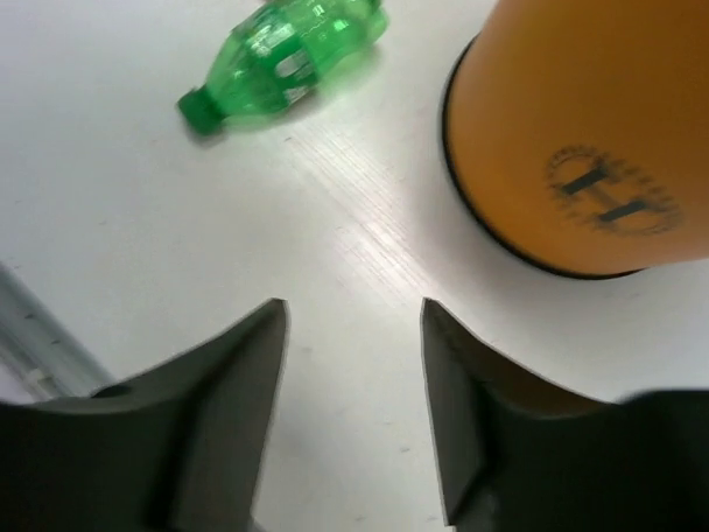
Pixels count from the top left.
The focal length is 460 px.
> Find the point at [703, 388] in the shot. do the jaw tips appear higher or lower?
higher
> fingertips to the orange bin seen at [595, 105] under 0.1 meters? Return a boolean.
false
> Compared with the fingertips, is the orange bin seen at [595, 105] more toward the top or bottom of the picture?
top
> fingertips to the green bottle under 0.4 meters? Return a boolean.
true
